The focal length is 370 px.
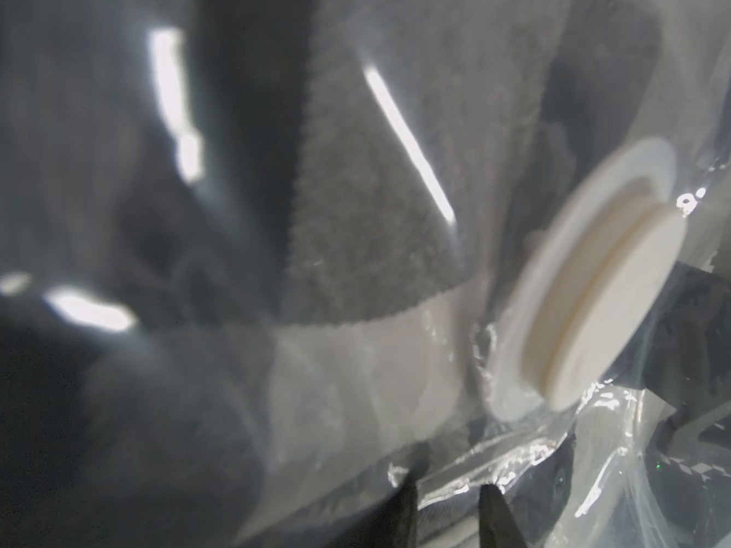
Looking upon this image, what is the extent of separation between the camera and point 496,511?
0.076 m

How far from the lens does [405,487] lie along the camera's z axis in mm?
86

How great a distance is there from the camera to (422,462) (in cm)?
9.0

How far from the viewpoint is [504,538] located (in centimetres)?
6.8

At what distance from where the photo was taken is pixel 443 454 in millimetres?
93

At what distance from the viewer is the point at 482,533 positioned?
76mm

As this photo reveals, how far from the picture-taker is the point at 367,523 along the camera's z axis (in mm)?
87

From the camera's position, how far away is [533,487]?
0.413ft

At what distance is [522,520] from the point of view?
12.5cm
